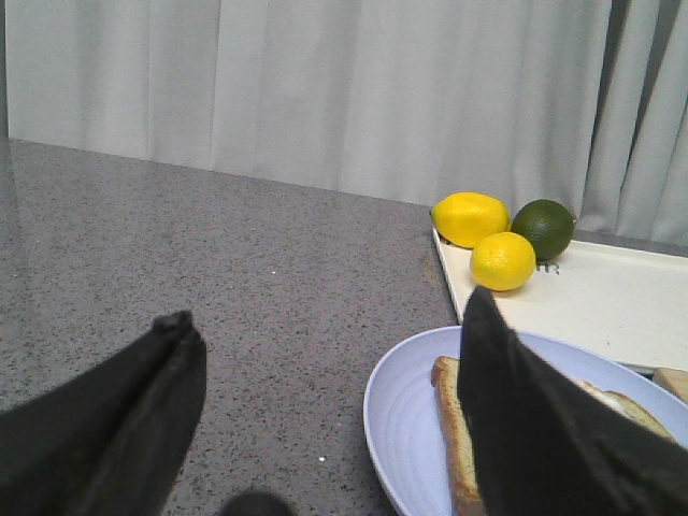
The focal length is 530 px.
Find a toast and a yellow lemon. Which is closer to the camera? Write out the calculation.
Toast: at (467, 500), depth ≈ 26.7 cm
Yellow lemon: at (502, 260), depth ≈ 50.2 cm
Compare the depths: 26.7 < 50.2
Answer: toast
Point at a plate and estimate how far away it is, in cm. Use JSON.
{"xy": [402, 427], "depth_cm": 32.7}
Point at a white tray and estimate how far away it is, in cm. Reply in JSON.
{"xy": [615, 301], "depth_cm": 54.0}
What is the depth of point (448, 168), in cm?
73.8
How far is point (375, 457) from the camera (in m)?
0.268
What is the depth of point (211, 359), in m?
0.369
